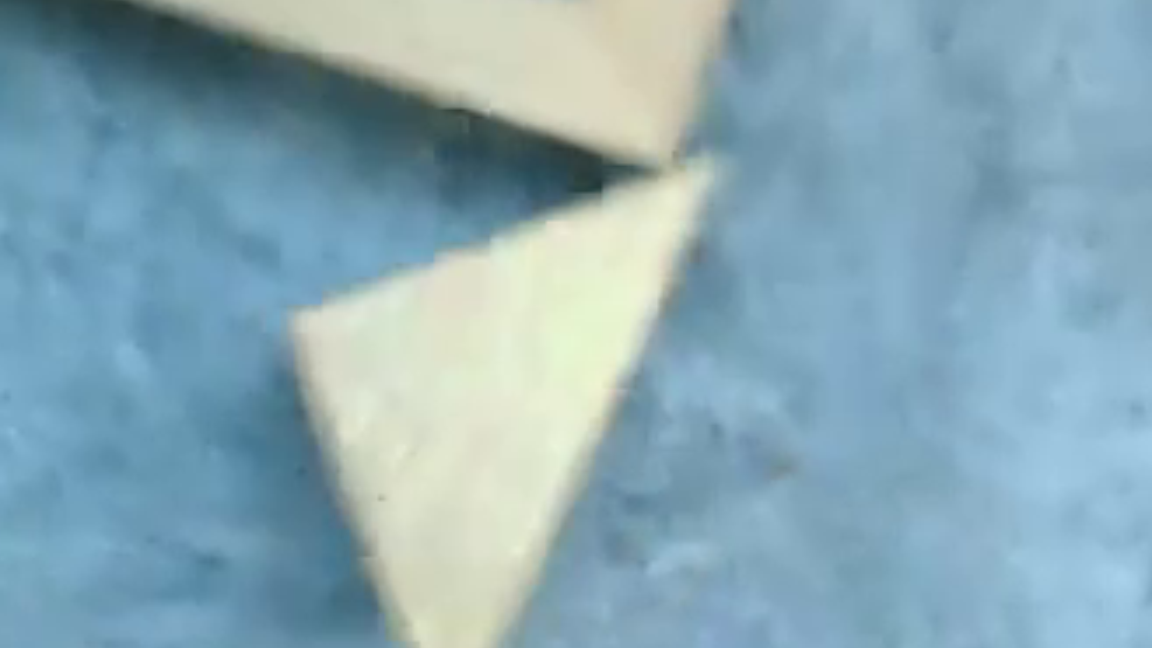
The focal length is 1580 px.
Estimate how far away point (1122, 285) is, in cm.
11.9
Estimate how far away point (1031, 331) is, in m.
0.12
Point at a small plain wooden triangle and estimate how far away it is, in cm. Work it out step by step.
Pixel: (481, 418)
Endpoints: (291, 323), (590, 459)
Size in pixels = √((590 − 291)² + (459 − 323)²) = 328 px
True size ≈ 2.3 cm
Distance = focal length × true size ÷ size in pixels = 1580 × 2.3 ÷ 328 = 11.1 cm
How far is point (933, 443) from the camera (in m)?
0.12
